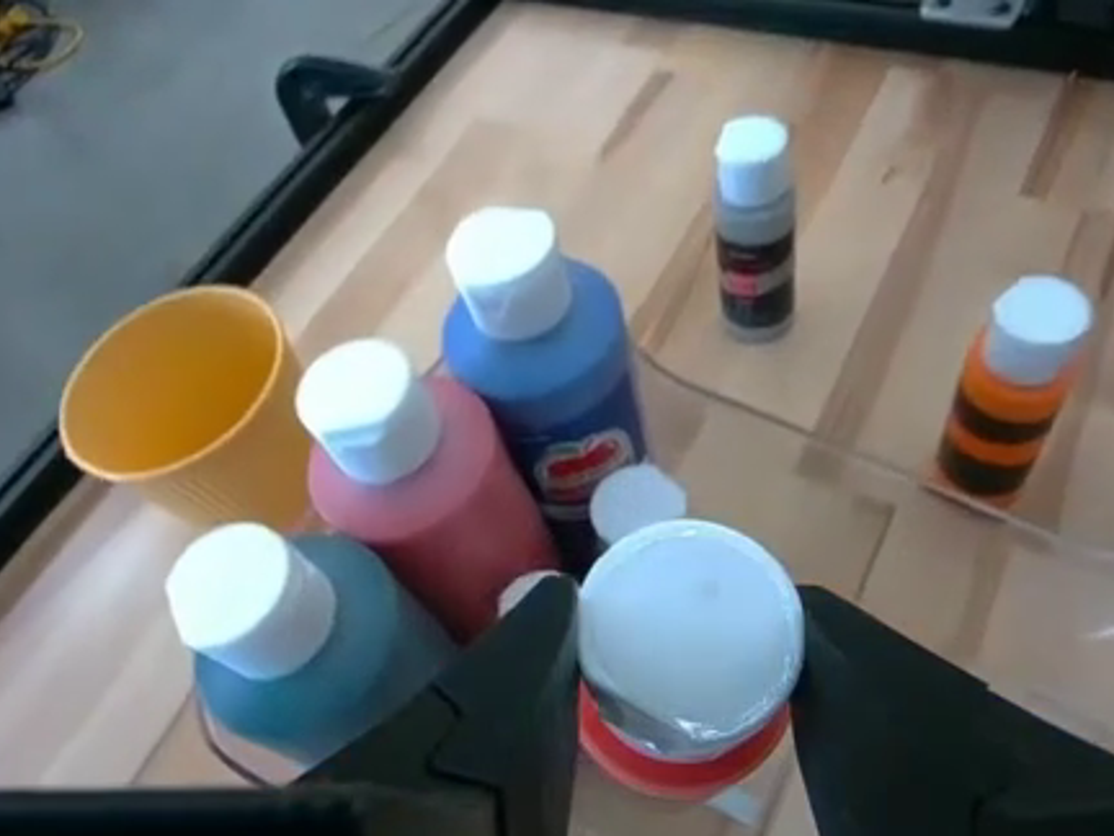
Does a 1 centimetre opening suffice to grasp the white cap at 251,594 across its width?
Answer:
No
What's the distance to the white cap at 251,594 from the camera position in centimeters? Say it as you would aloud.
Answer:
Sixteen centimetres
Could you estimate how far the blue bottle at 537,349 is from the camera in centimeters? Say it as you would aloud.
Answer:
Twenty-one centimetres
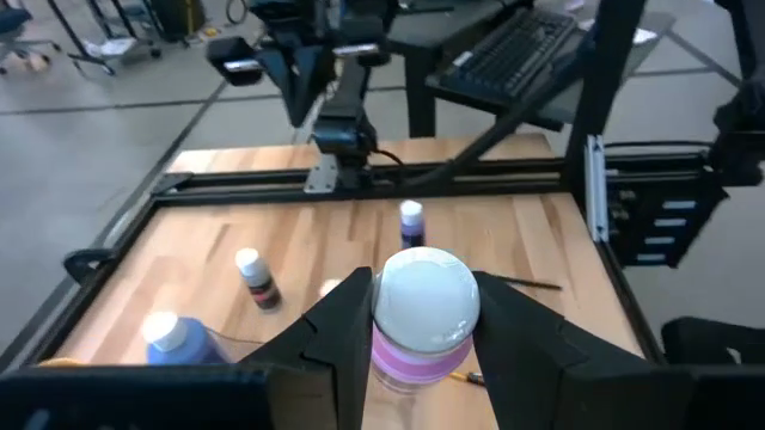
What's the distance to the white cap at 428,300 from the camera position in centimeters? Say it as you would aloud.
Answer:
Nine centimetres
Could you estimate how far the blue bottle at 182,342 is from the camera in centimeters? Say it as you would aloud.
Answer:
Thirty-three centimetres
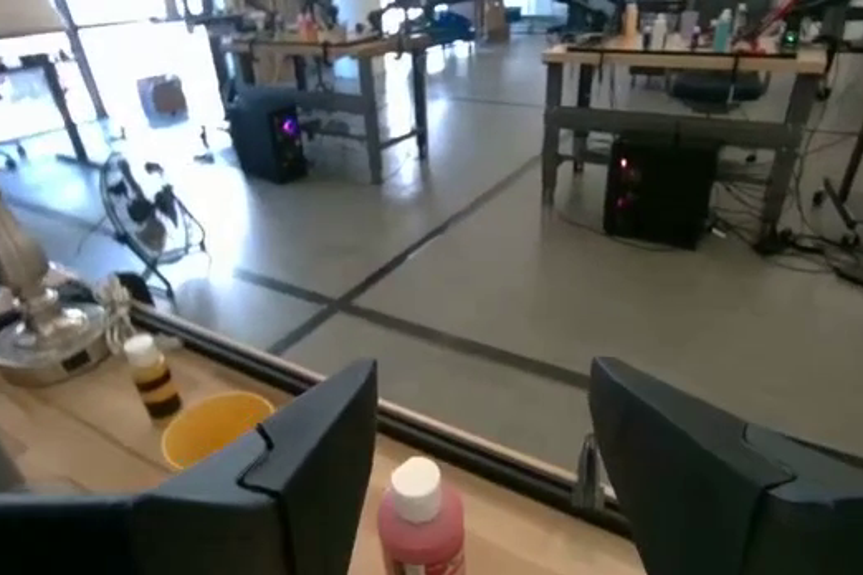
What's the distance to the white cap at 417,476 from the camera position in centimeters? Say it as you would aloud.
Answer:
Twenty-nine centimetres
Could you estimate how far the pink bottle is from the camera in centimeters? Say it as you would aloud.
Answer:
Twenty-eight centimetres
